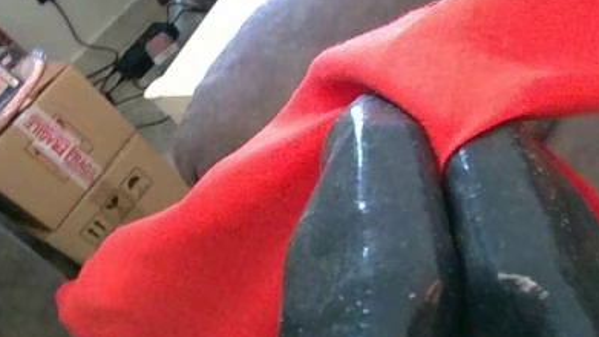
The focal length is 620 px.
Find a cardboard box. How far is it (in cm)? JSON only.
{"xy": [37, 167], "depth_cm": 101.4}
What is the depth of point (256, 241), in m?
0.11
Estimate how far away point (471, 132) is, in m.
0.07
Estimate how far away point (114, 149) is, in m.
1.10
